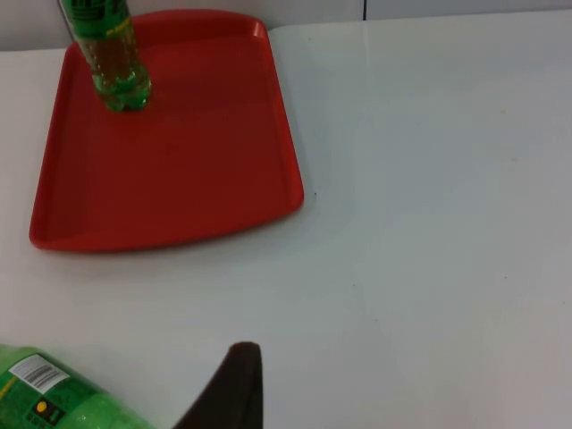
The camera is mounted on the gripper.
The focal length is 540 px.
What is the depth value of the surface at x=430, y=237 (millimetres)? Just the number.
484

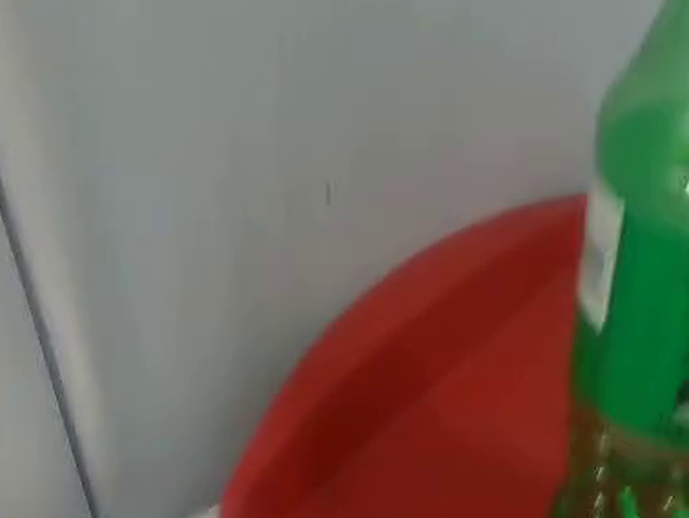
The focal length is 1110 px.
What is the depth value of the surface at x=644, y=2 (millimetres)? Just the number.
465

